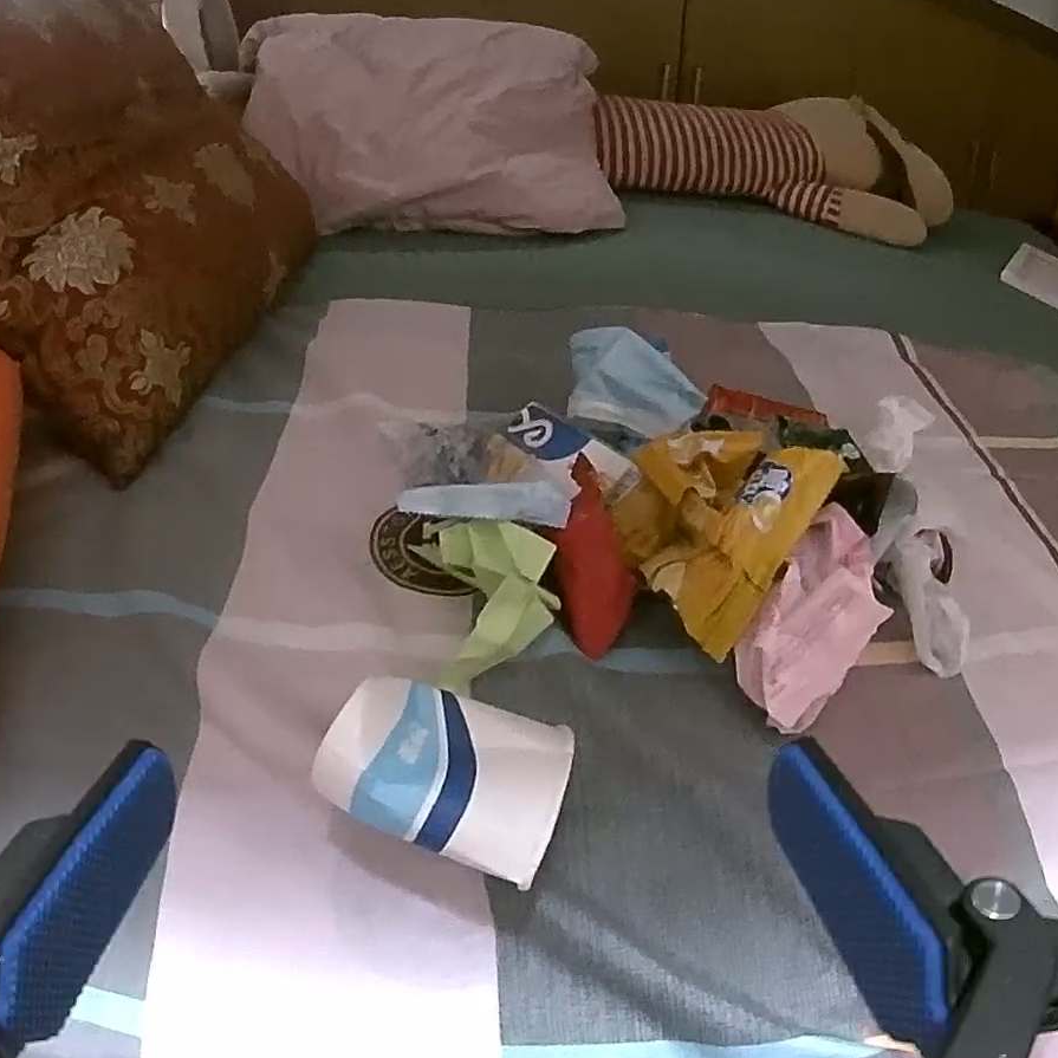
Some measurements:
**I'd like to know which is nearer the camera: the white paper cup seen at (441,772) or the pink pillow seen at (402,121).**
white paper cup

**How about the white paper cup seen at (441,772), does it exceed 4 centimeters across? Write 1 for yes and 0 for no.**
1

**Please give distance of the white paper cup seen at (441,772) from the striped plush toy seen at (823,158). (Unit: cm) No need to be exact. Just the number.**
113

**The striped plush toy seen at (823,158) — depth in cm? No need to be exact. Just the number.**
93

